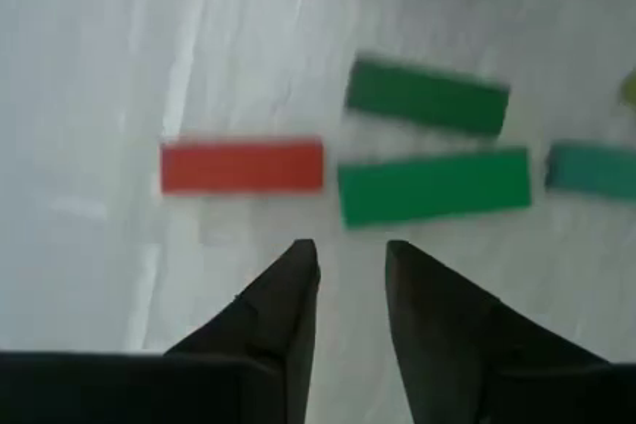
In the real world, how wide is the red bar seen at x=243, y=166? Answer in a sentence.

The red bar seen at x=243, y=166 is approximately 26 millimeters in width.

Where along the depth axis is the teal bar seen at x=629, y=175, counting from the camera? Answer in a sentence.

The camera depth at the teal bar seen at x=629, y=175 is 231 millimeters.

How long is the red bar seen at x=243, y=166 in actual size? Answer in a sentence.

The length of the red bar seen at x=243, y=166 is about 78 millimeters.

